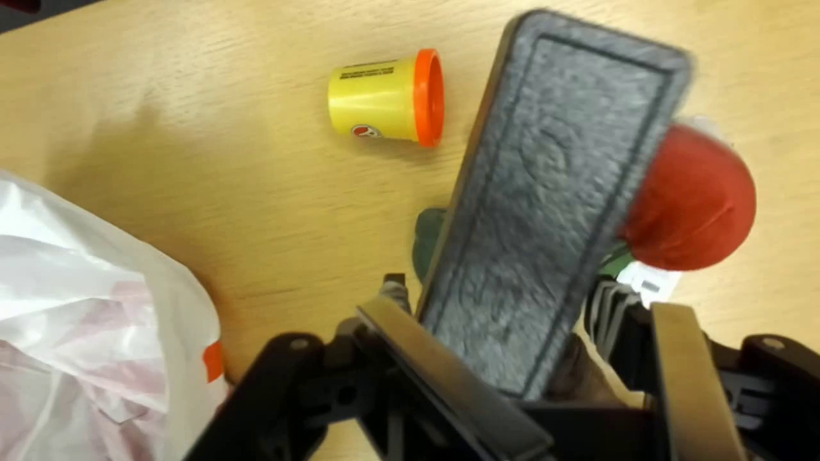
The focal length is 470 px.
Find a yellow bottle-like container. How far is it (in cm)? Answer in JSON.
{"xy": [385, 95], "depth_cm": 25.3}
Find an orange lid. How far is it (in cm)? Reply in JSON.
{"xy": [428, 80], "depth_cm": 24.7}
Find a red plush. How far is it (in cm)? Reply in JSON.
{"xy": [687, 228], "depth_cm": 22.9}
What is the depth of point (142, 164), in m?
0.310
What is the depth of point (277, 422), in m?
0.085
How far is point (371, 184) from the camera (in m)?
0.299
